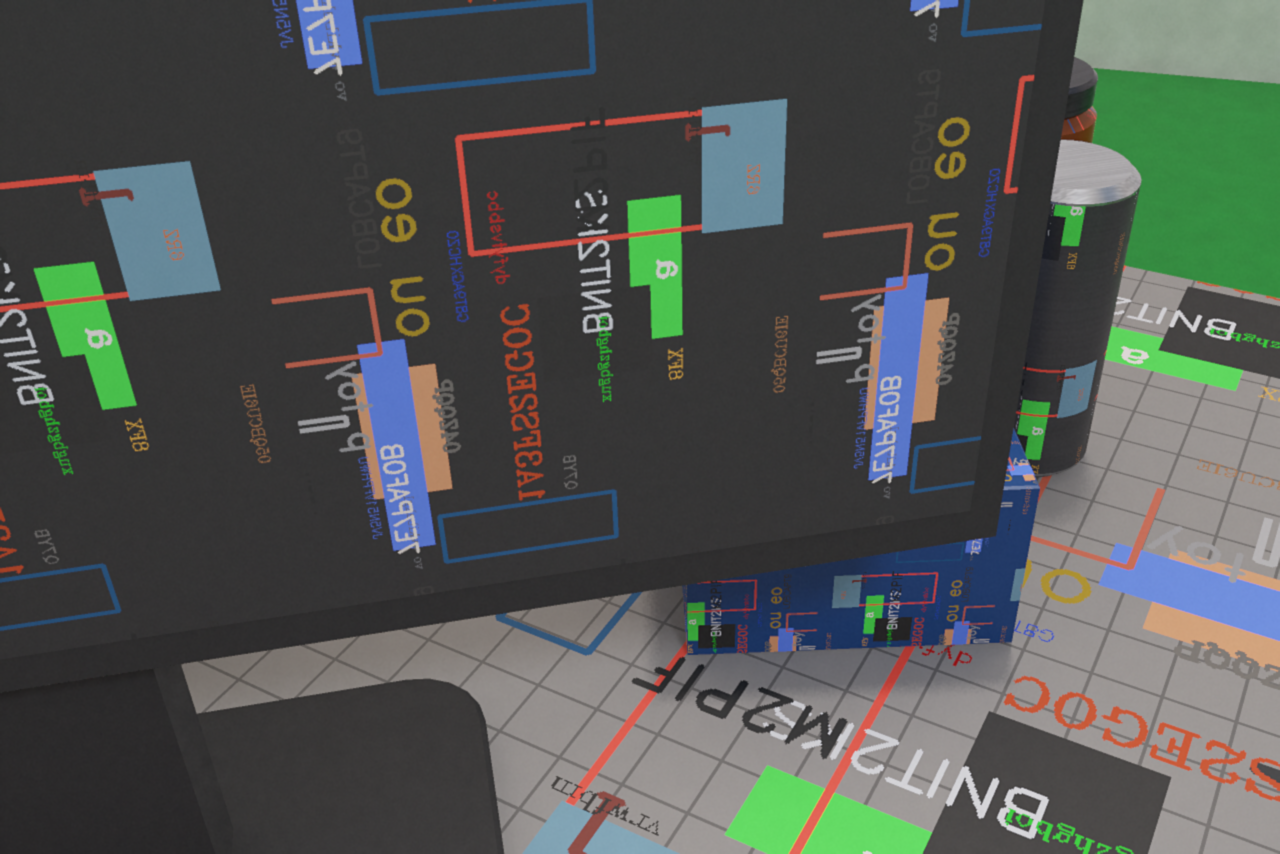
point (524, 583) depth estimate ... 34.2 centimeters
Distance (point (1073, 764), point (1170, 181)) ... 214.2 centimeters
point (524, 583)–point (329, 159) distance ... 12.4 centimeters
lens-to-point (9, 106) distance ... 25.0 centimeters
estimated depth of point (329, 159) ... 26.8 centimeters
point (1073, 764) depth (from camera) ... 44.5 centimeters
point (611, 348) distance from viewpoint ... 30.6 centimeters
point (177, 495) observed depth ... 30.6 centimeters
